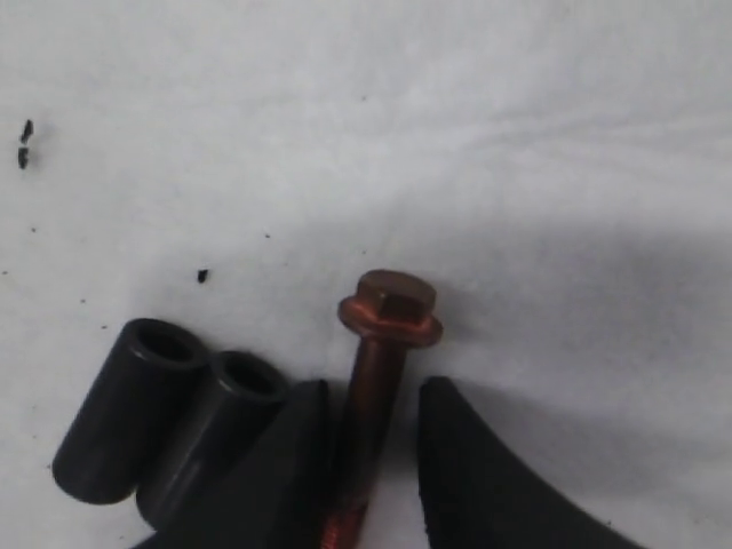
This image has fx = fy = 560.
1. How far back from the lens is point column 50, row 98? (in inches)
4.5 in
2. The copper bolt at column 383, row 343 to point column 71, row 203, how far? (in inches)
2.8 in
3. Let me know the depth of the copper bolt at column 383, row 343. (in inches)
4.0 in
